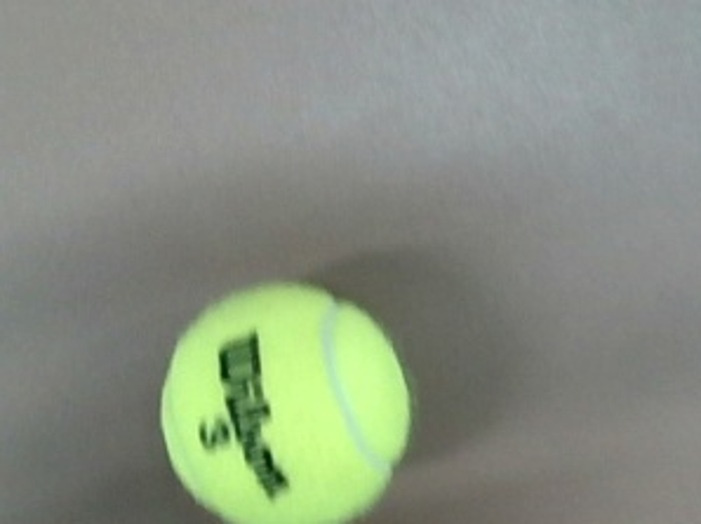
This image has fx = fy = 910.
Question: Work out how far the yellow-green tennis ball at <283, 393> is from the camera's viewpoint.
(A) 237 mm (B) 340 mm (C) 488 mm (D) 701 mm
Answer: A

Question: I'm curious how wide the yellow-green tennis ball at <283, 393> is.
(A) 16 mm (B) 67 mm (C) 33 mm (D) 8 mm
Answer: B

